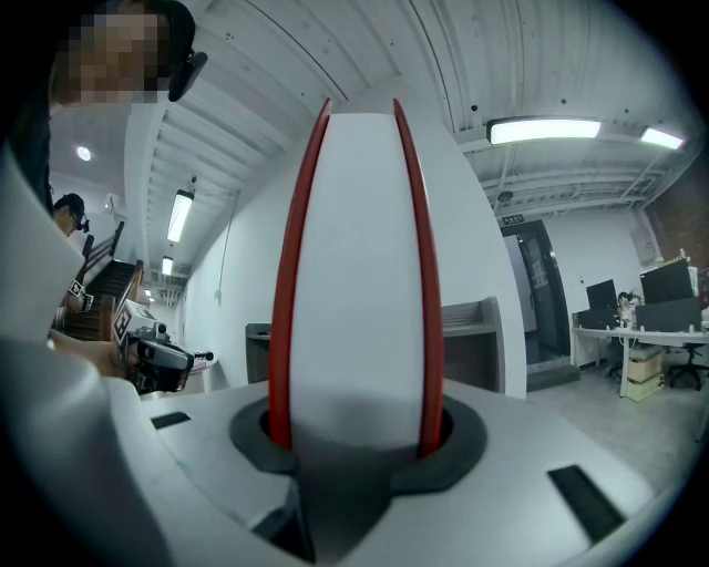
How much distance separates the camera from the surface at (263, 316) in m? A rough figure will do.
Approx. 0.90 meters
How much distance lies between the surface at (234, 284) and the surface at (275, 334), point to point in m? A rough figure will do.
Approx. 1.51 meters
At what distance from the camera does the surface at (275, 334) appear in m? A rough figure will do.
Approx. 0.06 meters
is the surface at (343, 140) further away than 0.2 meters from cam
No
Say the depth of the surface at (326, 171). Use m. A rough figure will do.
Approx. 0.08 meters
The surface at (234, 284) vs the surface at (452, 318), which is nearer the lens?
The surface at (452, 318)
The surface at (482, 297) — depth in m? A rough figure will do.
Approx. 0.36 meters
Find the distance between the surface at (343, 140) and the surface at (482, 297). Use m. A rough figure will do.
Approx. 0.44 meters
